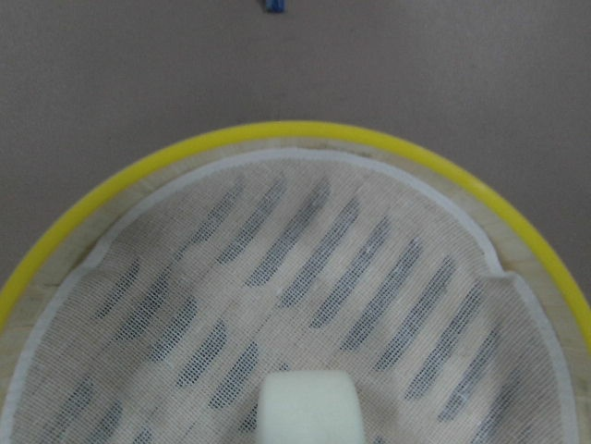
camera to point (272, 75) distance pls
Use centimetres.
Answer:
Roughly 24.0cm.
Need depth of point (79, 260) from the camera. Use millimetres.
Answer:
That's 189mm.
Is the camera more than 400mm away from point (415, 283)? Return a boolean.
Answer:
false
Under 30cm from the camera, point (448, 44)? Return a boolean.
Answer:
true
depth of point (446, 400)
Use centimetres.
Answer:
Point (446, 400) sits about 18.8cm away.
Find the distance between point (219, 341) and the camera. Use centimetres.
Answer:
It's about 19.1cm away.
